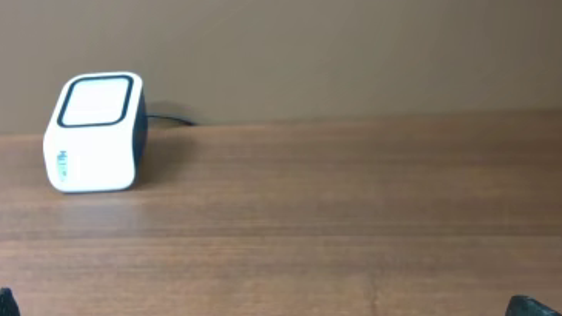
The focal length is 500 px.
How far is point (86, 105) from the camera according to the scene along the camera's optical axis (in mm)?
515

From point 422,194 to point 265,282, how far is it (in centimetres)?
18.5

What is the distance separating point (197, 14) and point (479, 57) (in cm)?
34.6

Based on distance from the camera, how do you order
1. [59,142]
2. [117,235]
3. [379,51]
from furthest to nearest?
[379,51] → [59,142] → [117,235]

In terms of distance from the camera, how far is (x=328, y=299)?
1.191 feet

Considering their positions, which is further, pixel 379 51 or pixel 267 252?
pixel 379 51

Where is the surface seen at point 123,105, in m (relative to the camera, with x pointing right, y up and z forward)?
(-0.164, 0.055, 0.514)

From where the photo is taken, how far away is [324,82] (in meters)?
0.625

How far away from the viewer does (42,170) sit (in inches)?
21.75

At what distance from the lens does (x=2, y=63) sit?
0.601 m

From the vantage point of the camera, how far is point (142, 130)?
1.757ft

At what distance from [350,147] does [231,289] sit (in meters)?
0.253

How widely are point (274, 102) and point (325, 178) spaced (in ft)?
0.527

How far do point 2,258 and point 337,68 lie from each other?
41.5 cm

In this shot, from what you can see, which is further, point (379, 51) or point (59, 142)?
point (379, 51)

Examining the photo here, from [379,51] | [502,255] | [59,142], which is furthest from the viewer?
[379,51]

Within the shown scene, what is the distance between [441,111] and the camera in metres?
0.648

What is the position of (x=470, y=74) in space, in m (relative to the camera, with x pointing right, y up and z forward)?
(0.235, 0.104, 0.626)

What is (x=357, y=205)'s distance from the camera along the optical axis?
467 mm

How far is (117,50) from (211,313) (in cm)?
37.5

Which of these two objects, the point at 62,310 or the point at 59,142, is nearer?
the point at 62,310

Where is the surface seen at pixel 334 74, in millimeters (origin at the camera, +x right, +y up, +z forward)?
(66, 104, 621)

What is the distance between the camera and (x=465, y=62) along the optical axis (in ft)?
2.027
